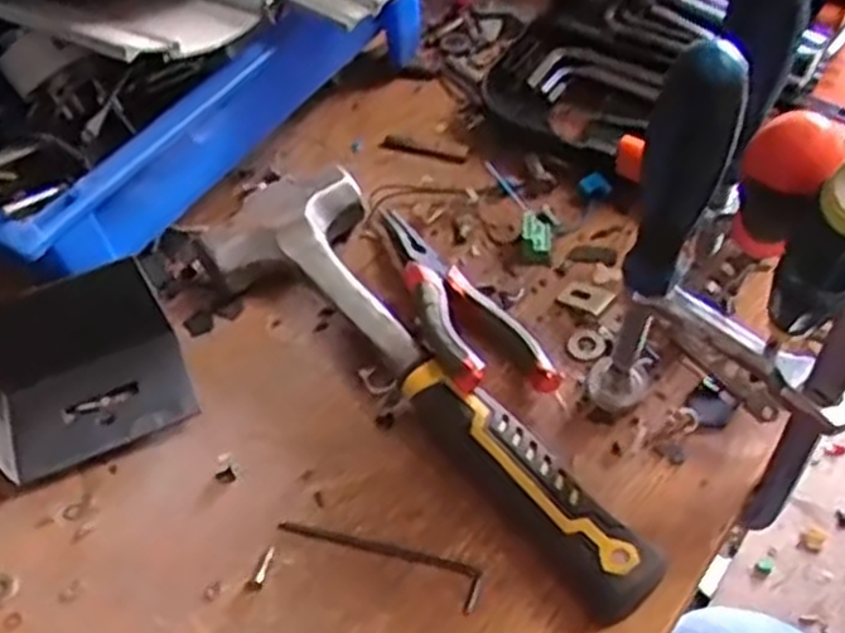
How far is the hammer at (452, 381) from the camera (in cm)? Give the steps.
Edges: (248, 195), (665, 568)
Real size across the line of sight ≈ 27.9 cm
Size in the image = √((665 - 248)² + (568 - 195)²) = 559 px
Focal length ≈ 910 px
Depth = focal length × real size / size in the image = 910 × 27.9 / 559 = 45.4 cm
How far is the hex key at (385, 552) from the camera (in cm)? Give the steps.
Edges: (280, 522), (474, 609)
Real size across the line of sight ≈ 9.7 cm
Size in the image = √((474 - 280)² + (609 - 522)²) = 213 px
Depth = focal length × real size / size in the image = 910 × 9.7 / 213 = 41.4 cm
